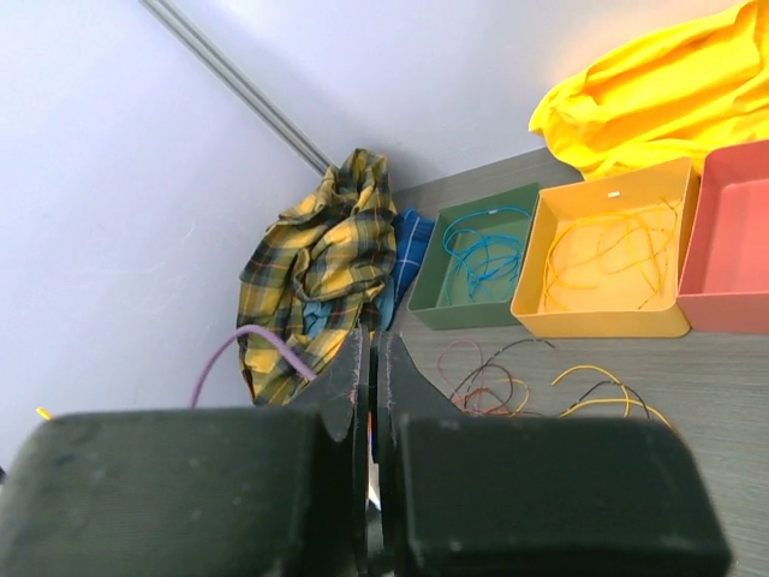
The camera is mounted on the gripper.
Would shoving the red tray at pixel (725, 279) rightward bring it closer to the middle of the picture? no
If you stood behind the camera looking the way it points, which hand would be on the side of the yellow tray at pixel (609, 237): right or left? right
